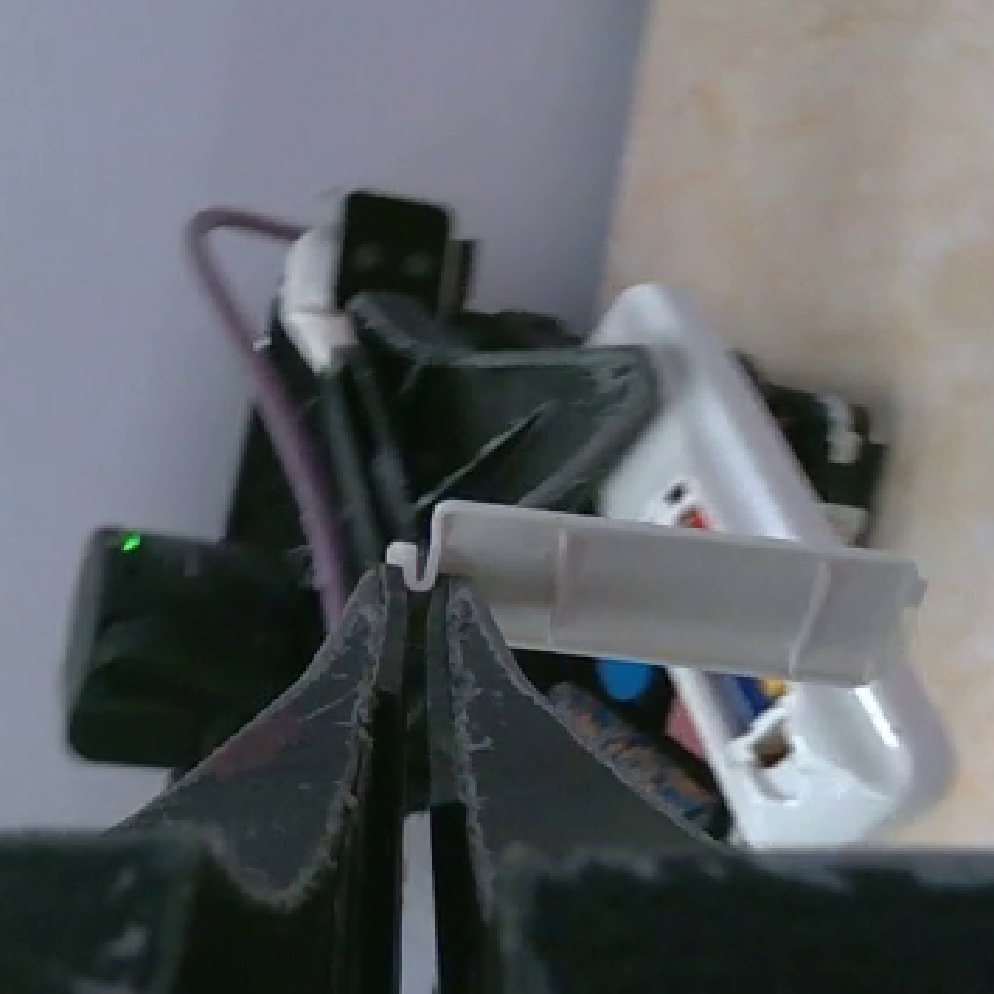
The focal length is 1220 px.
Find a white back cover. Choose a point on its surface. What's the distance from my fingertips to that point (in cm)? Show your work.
Where the fingertips would meet: at (423, 597), depth ~ 14.9 cm
White back cover: at (669, 591), depth ~ 15.0 cm
Forward = object depth - fingertip depth = 15.0 - 14.9 = 0.1 cm
Right of the fingertips ~ 3.0 cm
Down from the fingertips ~ -0.1 cm
Total distance = sqrt(forward**2 + right**2 + down**2) = sqrt(0.1**2 + 3.0**2 + (-0.1)**2) = 3.0 cm
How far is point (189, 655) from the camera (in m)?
0.354
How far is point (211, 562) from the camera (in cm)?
37.2
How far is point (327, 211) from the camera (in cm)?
38.6
